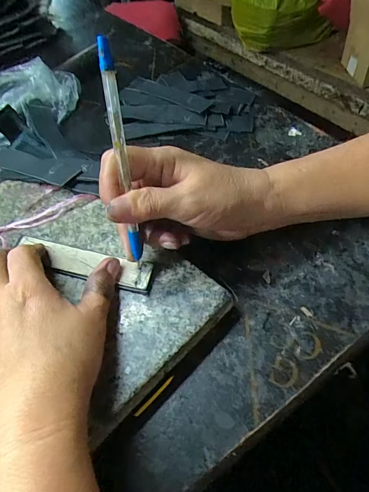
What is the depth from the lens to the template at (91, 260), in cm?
27.8
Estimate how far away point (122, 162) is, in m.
0.224
